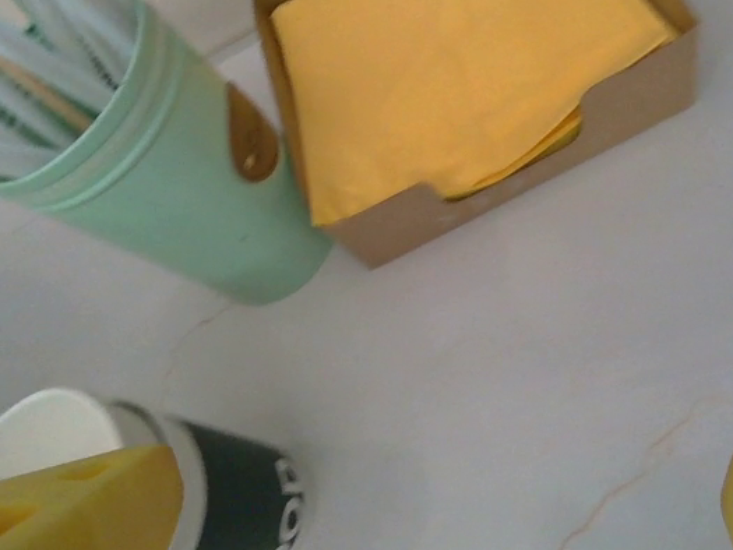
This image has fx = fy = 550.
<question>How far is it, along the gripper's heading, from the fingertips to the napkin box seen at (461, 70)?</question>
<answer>26 cm</answer>
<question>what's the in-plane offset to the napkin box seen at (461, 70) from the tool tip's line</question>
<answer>Right: 1 cm / up: 4 cm</answer>
